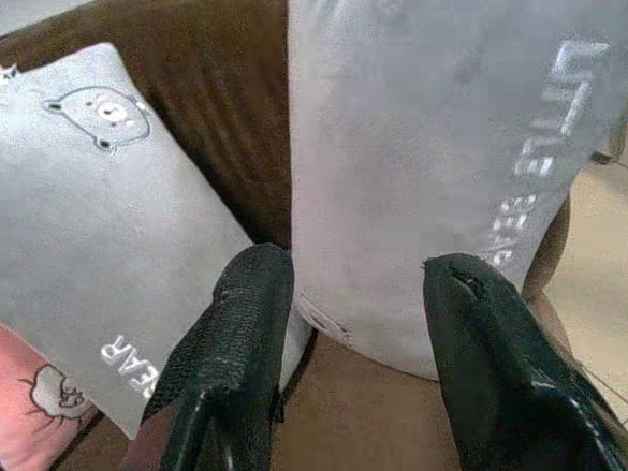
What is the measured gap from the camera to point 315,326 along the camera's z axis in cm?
51.9

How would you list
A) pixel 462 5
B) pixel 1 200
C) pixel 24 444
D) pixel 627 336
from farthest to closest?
pixel 627 336
pixel 24 444
pixel 1 200
pixel 462 5

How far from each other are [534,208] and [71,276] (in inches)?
14.14

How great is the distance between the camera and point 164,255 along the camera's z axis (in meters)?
0.38

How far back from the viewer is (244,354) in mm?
64

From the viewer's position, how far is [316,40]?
0.31 metres

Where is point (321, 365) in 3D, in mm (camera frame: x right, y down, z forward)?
(9, 154, 521)

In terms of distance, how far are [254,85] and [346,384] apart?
37.8 centimetres

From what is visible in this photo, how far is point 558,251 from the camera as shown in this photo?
0.48m

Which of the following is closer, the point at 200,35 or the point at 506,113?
the point at 506,113

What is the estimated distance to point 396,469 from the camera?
16.92 inches

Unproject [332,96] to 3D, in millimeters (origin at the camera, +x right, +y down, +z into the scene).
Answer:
(13, -103, 322)

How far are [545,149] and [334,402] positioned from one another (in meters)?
0.34

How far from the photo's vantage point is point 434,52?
267 mm

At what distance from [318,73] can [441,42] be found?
0.10 meters

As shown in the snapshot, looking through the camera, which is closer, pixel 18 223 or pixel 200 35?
pixel 18 223

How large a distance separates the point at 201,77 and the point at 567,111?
1.405 ft

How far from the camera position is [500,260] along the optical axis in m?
0.35

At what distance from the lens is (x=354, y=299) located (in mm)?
428

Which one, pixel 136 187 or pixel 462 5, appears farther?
pixel 136 187

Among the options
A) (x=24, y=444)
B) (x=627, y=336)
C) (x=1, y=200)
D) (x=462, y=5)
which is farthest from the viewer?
(x=627, y=336)

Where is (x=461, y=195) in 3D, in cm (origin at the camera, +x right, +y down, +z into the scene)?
(10.8, -2.9, 32.1)

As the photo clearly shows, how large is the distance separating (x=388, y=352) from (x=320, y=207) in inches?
7.19
